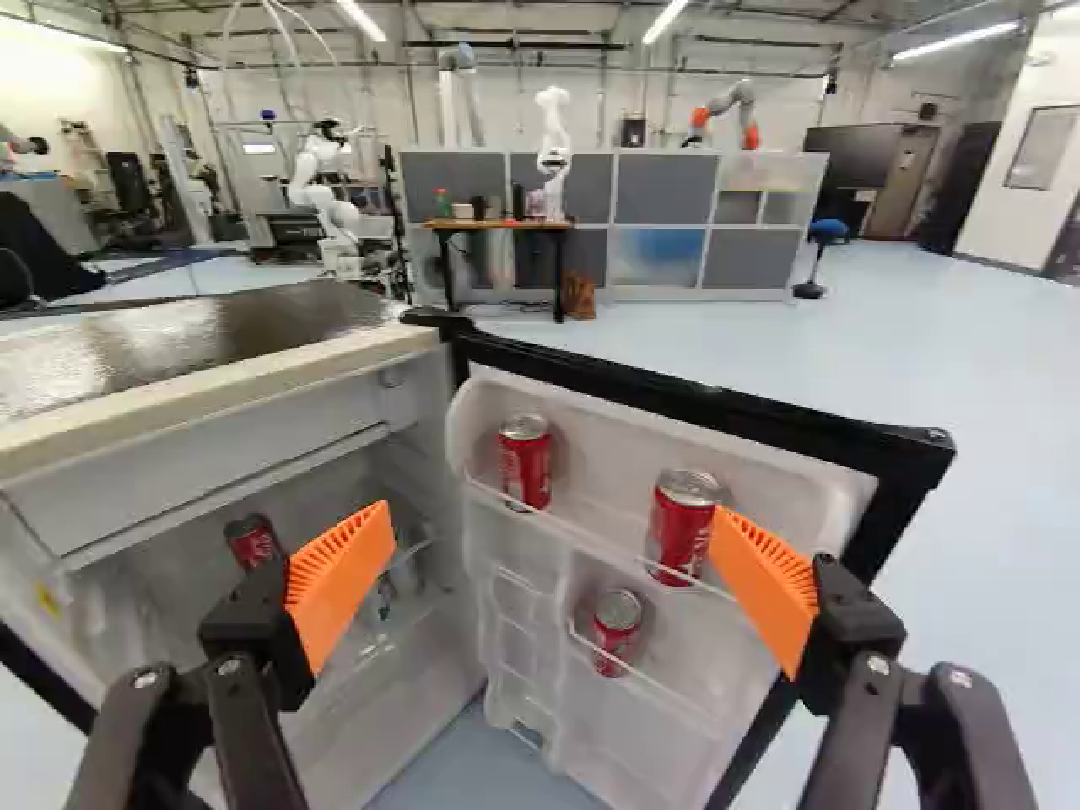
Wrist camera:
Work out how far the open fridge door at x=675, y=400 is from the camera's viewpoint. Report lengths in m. Approx. 0.356 m
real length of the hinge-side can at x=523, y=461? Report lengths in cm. Approx. 9.5 cm
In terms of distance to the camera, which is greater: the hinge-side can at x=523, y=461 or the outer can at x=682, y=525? The hinge-side can
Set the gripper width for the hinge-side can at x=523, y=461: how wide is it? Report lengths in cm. Approx. 5.2 cm
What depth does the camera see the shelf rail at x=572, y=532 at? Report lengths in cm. Approx. 42.9 cm
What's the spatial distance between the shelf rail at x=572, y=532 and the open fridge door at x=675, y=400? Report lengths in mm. Approx. 178 mm
